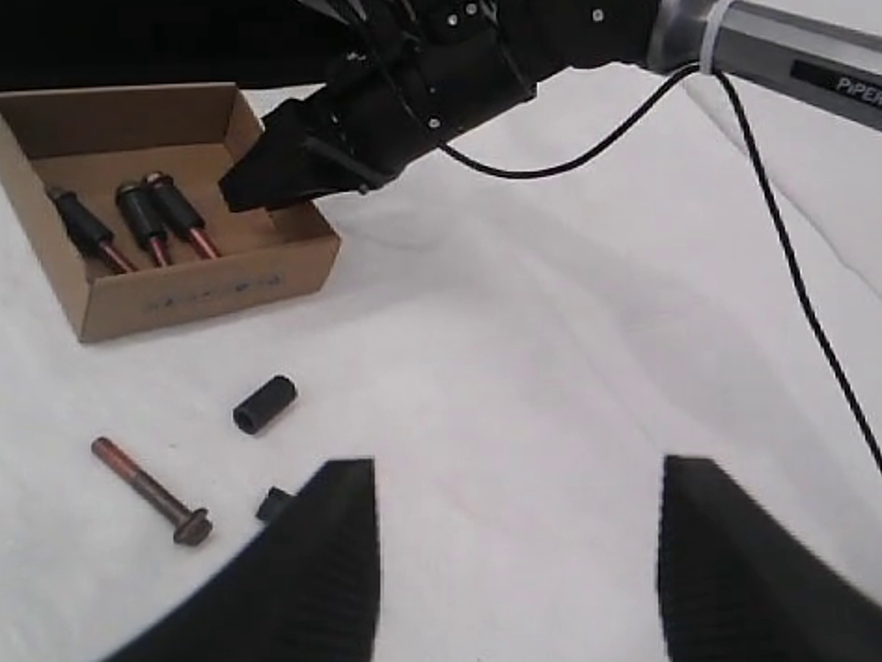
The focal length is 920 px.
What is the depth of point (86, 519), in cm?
44.9
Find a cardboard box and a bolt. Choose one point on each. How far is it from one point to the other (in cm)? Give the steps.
Cardboard box: pixel (86, 142), depth: about 59.1 cm
Bolt: pixel (194, 526), depth: about 45.5 cm
Difference in the image plane: about 23.8 cm
Depth difference = 59.1 - 45.5 = 13.6 cm
Total distance = sqrt(difference in the image plane^2 + depth difference^2) = sqrt(23.8^2 + 13.6^2) = 27.4 cm
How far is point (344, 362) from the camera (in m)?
0.580
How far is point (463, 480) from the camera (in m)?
0.557
